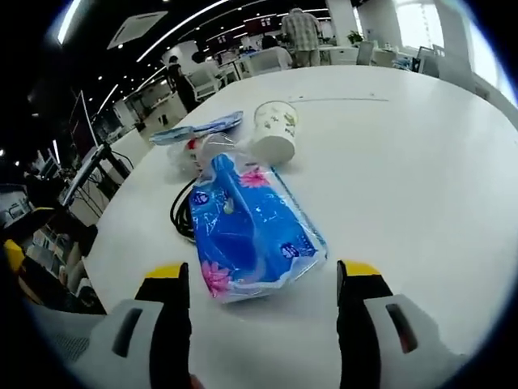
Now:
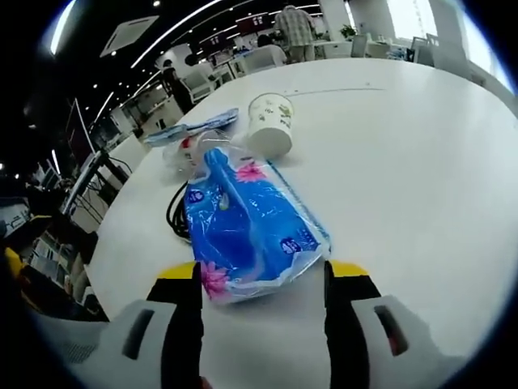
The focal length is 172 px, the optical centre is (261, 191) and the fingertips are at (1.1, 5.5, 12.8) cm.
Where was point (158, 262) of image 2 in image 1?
[158, 258]
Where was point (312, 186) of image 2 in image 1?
[312, 194]
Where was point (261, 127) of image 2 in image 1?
[266, 135]
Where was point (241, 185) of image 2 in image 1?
[246, 190]
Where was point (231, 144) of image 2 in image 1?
[236, 149]
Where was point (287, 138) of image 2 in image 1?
[291, 147]
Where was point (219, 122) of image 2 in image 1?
[225, 125]
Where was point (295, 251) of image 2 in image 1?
[293, 256]
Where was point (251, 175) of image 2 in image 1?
[255, 181]
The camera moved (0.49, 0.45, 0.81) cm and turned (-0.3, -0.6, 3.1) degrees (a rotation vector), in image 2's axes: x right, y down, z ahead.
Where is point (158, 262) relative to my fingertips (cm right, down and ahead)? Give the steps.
Match in image 1: (158, 258)
Lens distortion: too large to triangulate
Depth by eye ~ 16.9 cm
Right of the camera ~ -12.7 cm
Down from the camera ~ 8.6 cm
From the fingertips = (right, down, depth) - fingertips = (-12.7, 8.6, 16.9) - (1.1, 5.5, 12.8) = (-13.8, 3.1, 4.1) cm
Between the fingers? no
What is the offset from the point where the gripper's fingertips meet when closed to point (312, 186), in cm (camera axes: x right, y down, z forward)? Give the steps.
Match in image 1: (312, 194)
Lens distortion: small
With the camera's turn undone = (312, 194) rotated by (0.3, 0.6, -3.1) degrees = (314, 190)
Disparity in y = 190 - 186 = 4 px, too small to triangulate
Depth by eye ~ 16.7 cm
Right of the camera = (x - centre x) * depth / focal length = (312 - 261) * 16.7 / 172 = 5.0 cm
Down from the camera = (y - centre y) * depth / focal length = (186 - 191) * 16.7 / 172 = -0.5 cm
From the fingertips = (right, down, depth) - fingertips = (5.0, -0.5, 16.7) - (1.1, 5.5, 12.8) = (3.9, -6.0, 3.9) cm
Between the fingers? no
